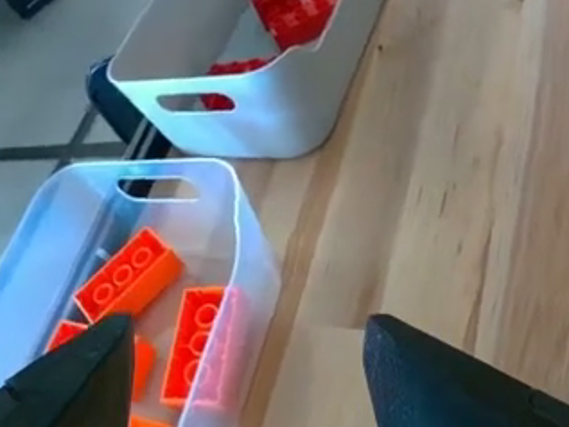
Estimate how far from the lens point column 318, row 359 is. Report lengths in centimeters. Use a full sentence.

Along the camera's viewing axis, point column 318, row 359 is 29.6 centimeters out.

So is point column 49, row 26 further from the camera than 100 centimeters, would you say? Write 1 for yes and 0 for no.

1

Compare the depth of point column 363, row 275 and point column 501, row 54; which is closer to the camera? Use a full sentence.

For point column 363, row 275 versus point column 501, row 54, closer to the camera is point column 363, row 275.

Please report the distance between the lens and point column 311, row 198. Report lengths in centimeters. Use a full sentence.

From the viewpoint of this photo, point column 311, row 198 is 36.2 centimeters away.

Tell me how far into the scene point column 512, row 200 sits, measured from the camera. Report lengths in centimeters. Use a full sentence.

From where the picture was taken, point column 512, row 200 is about 31.2 centimeters away.

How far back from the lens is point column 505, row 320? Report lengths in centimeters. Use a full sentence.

In camera coordinates, point column 505, row 320 has a depth of 27.6 centimeters.

